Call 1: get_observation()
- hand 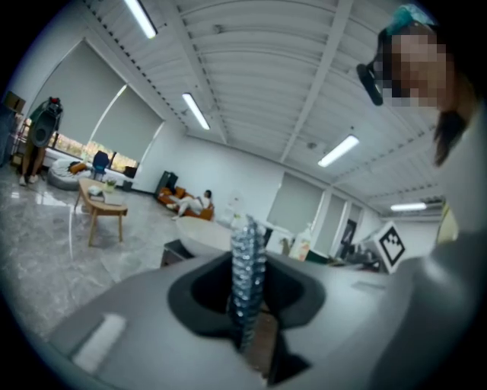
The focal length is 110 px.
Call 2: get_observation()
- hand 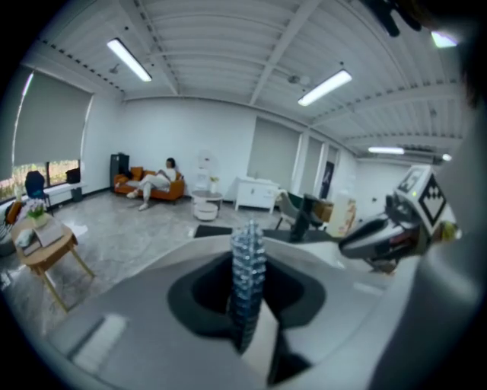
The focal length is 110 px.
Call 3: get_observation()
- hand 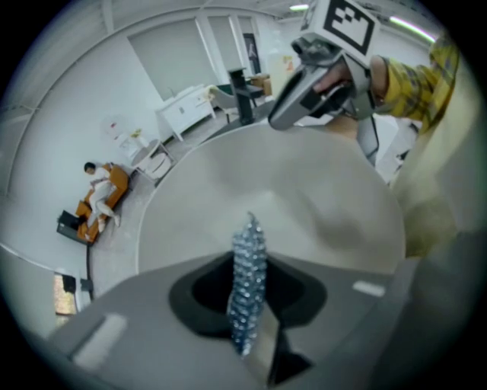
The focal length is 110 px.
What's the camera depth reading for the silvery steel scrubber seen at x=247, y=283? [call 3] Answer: I'd say 0.07 m.
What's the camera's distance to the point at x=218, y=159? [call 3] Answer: It's 0.19 m away.
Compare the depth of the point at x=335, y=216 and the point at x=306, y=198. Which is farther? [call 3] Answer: It would be the point at x=306, y=198.
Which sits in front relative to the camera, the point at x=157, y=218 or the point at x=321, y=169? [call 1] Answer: I'd say the point at x=157, y=218.
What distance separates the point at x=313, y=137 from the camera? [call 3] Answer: About 0.14 m.
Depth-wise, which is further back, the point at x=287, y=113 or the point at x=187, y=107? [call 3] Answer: The point at x=187, y=107 is farther.
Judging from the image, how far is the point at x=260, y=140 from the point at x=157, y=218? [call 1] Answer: Somewhere around 3.31 m.
